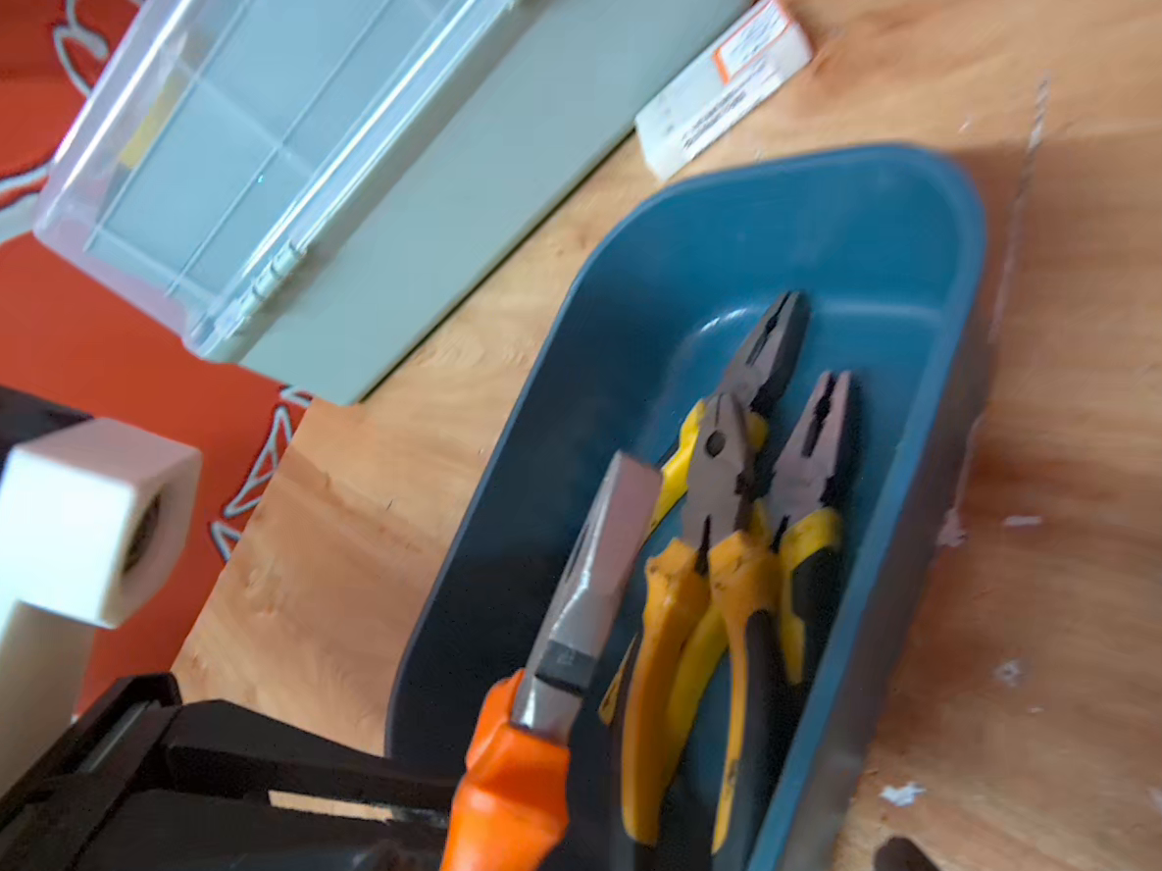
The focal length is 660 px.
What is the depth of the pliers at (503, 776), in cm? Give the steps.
Physical span ~ 2.1 cm
Edge pixels: (467, 766), (565, 793)
Span in pixels = sqrt((565 - 467)**2 + (793 - 766)**2) = 102 px
Depth = focal length * physical span / span in pixels = 660 * 2.1 / 102 = 13.6 cm
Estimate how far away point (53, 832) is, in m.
0.127
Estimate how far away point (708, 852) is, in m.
0.215
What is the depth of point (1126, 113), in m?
0.228
